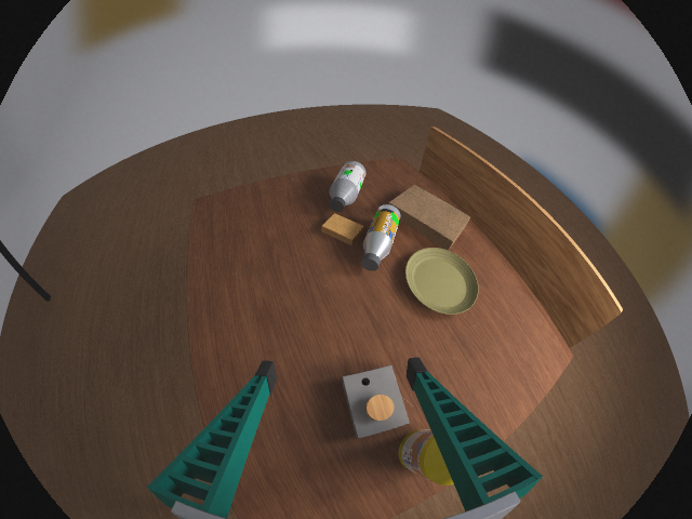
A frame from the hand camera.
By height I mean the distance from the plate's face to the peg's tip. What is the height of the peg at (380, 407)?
1.1cm

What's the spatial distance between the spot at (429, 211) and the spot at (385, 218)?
12.8cm

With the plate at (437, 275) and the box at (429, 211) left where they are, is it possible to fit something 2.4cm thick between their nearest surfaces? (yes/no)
no

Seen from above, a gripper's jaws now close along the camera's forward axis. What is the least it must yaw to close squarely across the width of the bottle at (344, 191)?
75°

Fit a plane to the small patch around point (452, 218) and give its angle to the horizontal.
0°

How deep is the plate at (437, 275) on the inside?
1.3cm

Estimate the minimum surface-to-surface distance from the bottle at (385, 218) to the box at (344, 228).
1.4cm

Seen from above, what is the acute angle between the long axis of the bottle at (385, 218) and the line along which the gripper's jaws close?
68°

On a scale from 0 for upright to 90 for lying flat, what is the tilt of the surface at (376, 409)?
90°

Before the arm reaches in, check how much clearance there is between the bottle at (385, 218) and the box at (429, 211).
2.0cm

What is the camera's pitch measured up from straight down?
39°

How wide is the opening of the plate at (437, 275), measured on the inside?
14.1cm

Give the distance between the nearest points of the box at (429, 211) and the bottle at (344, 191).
7.0cm

